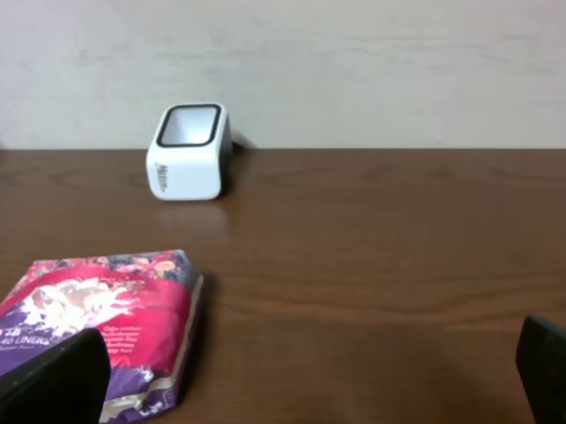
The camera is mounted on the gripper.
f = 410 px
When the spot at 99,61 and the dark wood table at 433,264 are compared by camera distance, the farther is the spot at 99,61.
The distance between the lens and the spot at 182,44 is 55.6 cm.
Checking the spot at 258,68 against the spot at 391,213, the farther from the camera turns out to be the spot at 258,68.
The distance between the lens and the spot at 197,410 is 26.3 cm.
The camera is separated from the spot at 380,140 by 58.0 cm.
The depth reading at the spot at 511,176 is 49.0 cm.
